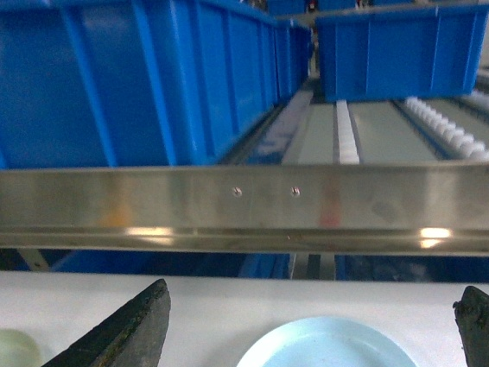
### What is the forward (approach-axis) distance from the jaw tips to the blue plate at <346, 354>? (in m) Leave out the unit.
0.158

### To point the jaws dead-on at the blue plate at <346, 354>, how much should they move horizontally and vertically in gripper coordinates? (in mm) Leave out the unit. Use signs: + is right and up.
(54, -231)

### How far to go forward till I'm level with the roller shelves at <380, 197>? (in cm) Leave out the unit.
22.4

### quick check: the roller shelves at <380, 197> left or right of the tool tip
right

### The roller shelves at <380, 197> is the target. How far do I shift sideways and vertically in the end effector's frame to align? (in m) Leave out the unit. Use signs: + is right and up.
(0.083, -0.083)

